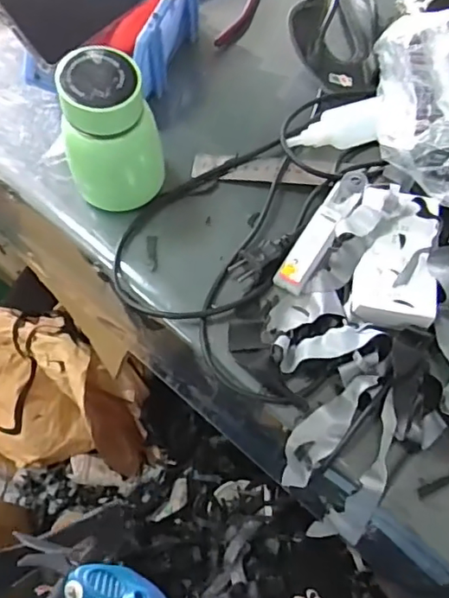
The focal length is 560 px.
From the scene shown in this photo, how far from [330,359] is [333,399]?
0.104 ft

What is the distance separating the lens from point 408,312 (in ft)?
1.453

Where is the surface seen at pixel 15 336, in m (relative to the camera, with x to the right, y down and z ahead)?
(-0.368, 0.067, 0.987)

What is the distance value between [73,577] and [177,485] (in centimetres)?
78.0

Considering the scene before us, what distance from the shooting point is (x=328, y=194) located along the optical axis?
19.84 inches

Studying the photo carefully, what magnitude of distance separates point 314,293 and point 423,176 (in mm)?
136

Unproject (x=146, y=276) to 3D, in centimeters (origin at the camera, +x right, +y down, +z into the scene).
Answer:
(-6.8, -1.9, 49.0)

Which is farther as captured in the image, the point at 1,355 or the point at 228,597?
the point at 1,355

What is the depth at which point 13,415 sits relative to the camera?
1.090 m

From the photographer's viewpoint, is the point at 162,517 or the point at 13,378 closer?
the point at 162,517

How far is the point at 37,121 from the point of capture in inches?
22.53

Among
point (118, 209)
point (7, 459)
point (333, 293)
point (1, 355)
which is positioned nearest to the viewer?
point (333, 293)

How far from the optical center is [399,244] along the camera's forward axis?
47.2 cm

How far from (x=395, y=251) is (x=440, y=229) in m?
0.044

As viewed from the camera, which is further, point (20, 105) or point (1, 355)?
point (1, 355)

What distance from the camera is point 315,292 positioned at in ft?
1.564

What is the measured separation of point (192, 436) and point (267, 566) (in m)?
0.476

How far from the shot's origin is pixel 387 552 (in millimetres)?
455

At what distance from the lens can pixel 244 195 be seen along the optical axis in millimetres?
530

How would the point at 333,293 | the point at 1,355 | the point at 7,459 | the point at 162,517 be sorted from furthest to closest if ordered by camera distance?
the point at 7,459
the point at 1,355
the point at 162,517
the point at 333,293

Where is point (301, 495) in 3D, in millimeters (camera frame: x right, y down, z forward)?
(86, 219, 610)

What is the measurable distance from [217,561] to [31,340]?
0.527 metres

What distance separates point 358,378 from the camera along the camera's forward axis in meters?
0.441
